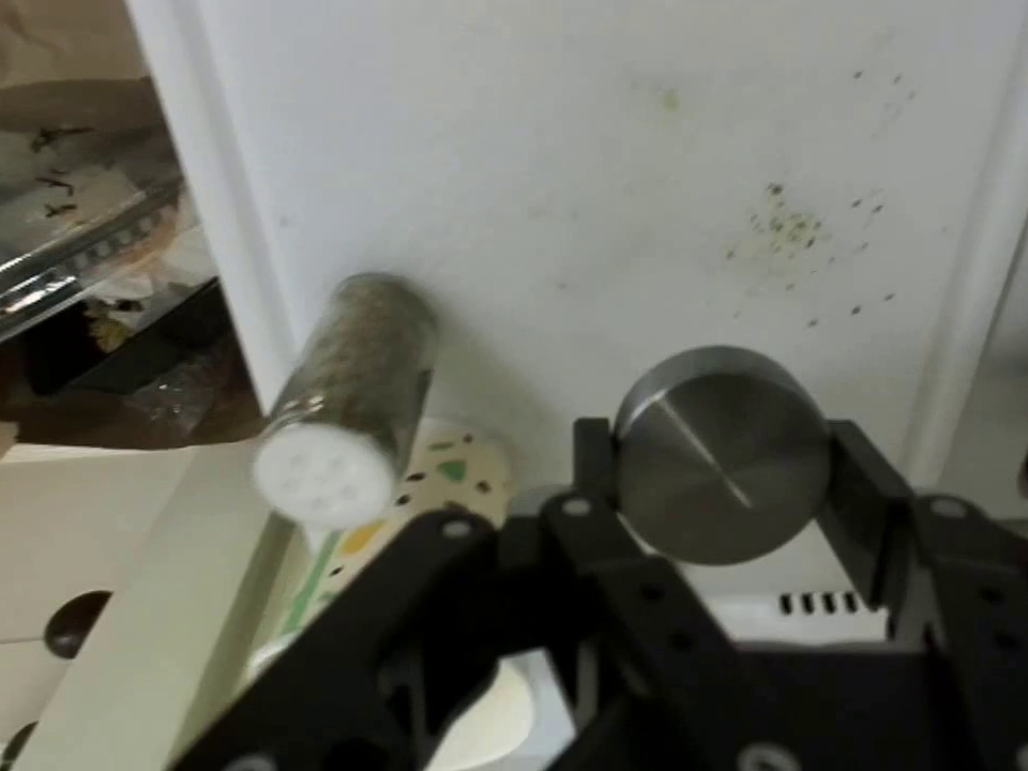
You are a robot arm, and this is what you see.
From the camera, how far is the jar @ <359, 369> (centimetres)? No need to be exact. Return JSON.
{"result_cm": 23}
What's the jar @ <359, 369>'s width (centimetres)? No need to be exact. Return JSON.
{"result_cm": 4}
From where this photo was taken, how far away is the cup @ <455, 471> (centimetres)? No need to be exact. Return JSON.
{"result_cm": 30}
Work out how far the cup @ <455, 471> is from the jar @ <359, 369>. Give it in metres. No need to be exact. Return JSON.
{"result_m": 0.07}
